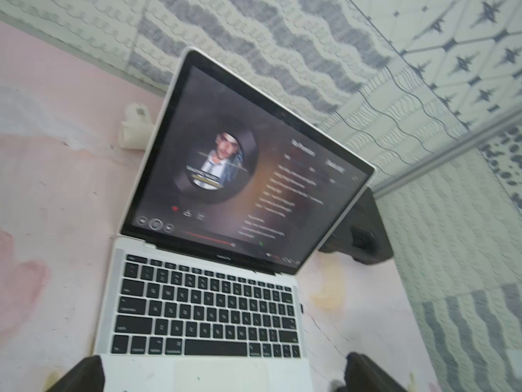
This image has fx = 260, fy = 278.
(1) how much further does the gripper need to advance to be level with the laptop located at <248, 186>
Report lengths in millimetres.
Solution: 245 mm
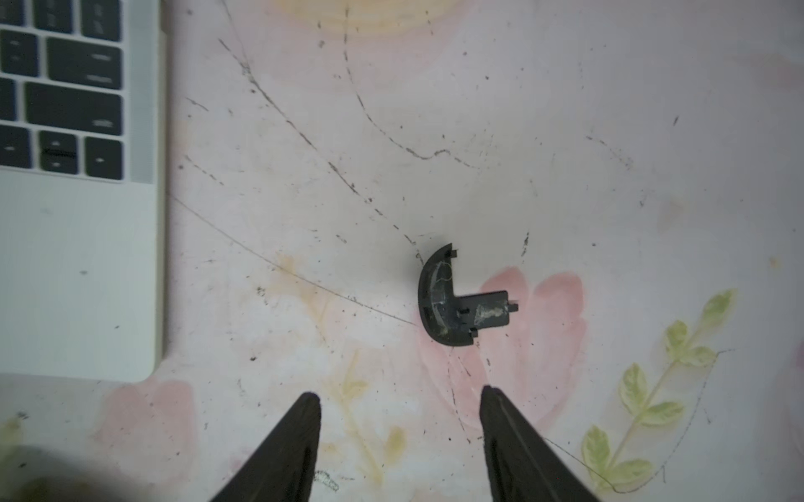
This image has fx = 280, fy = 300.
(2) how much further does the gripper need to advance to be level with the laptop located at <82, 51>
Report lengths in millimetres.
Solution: 82 mm
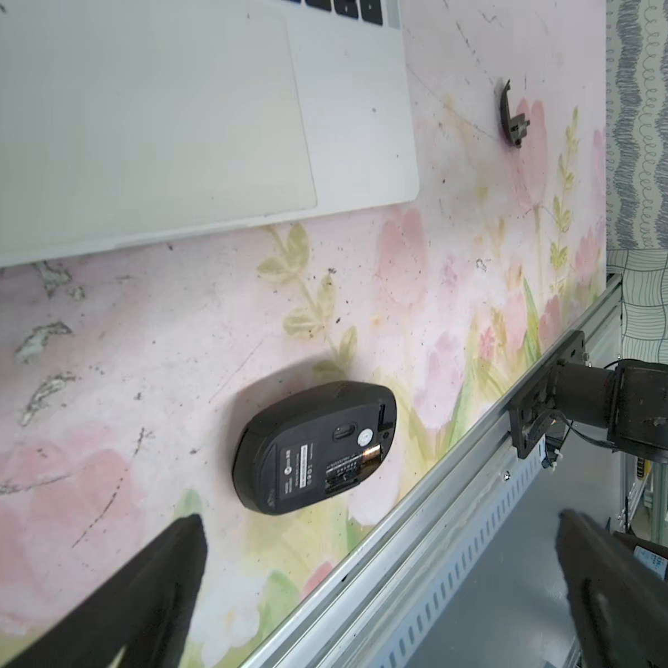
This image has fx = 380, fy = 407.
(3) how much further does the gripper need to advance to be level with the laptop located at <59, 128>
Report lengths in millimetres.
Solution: 81 mm
